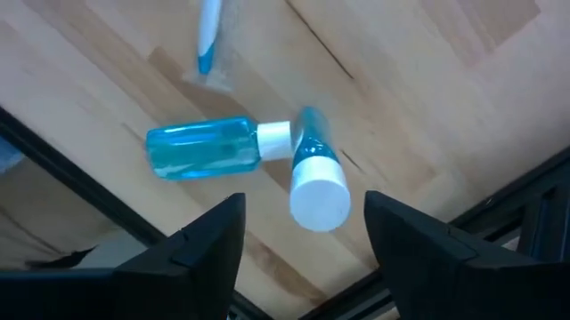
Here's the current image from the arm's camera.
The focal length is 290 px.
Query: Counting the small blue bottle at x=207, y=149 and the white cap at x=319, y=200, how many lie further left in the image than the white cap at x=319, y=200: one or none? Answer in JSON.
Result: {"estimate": "one"}
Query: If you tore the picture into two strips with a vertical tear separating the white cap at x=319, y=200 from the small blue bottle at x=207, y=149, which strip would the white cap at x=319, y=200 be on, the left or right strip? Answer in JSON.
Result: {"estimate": "right"}
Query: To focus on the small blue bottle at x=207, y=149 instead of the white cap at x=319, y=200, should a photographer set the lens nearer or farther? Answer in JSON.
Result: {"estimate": "farther"}
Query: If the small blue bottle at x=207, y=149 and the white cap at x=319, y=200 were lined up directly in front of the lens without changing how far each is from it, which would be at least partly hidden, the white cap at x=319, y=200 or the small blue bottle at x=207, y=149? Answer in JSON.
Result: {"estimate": "the small blue bottle"}
